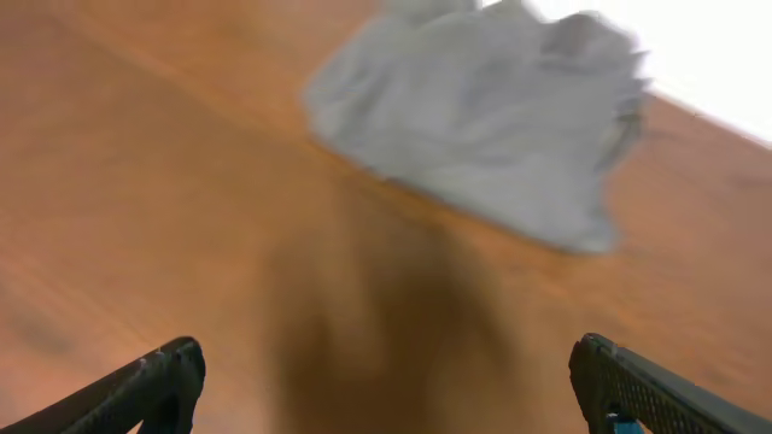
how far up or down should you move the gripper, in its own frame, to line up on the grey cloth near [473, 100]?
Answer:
15 millimetres up
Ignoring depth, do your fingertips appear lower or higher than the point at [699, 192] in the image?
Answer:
lower
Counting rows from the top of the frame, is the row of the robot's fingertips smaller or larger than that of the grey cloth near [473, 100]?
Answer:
larger
